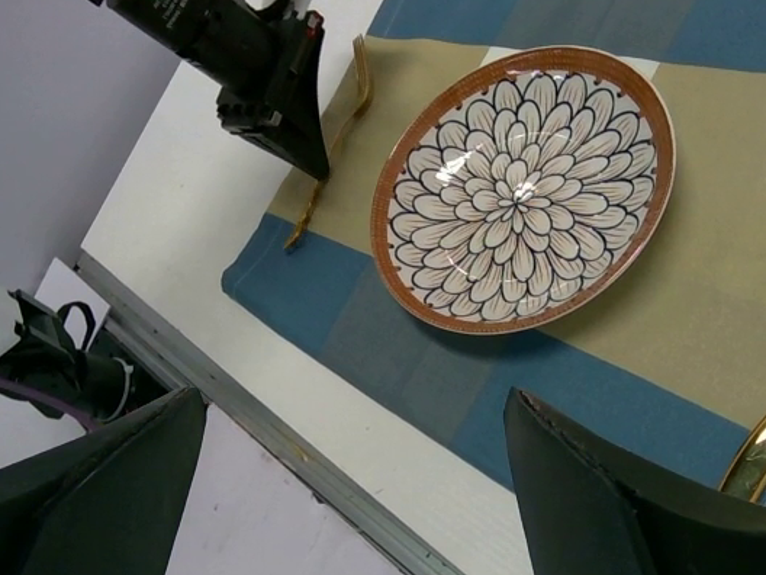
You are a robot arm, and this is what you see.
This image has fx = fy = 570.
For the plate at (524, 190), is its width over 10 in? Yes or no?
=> no
